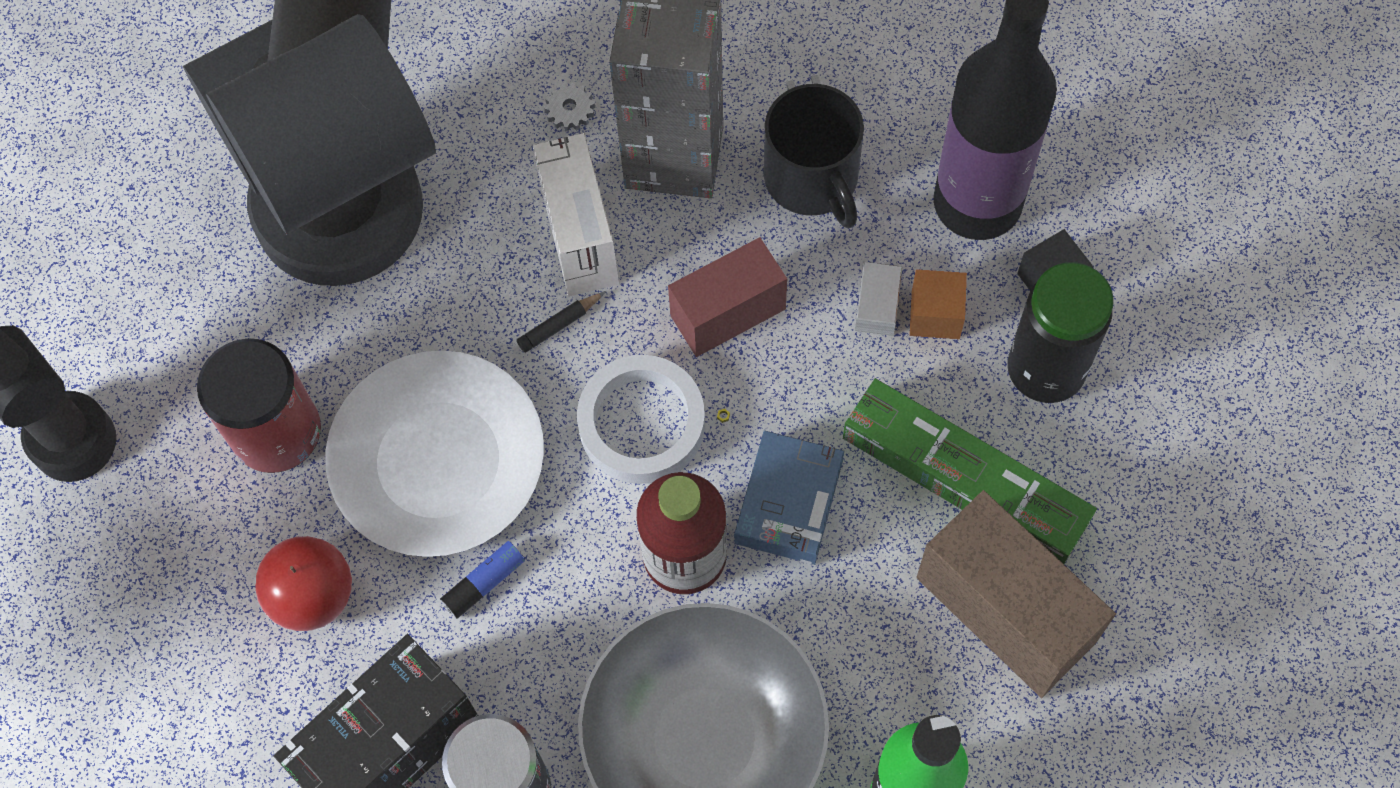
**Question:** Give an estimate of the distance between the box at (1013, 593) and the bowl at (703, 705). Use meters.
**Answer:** 0.25

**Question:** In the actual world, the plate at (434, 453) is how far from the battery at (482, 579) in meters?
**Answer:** 0.12

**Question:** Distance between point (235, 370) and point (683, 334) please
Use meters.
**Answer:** 0.36

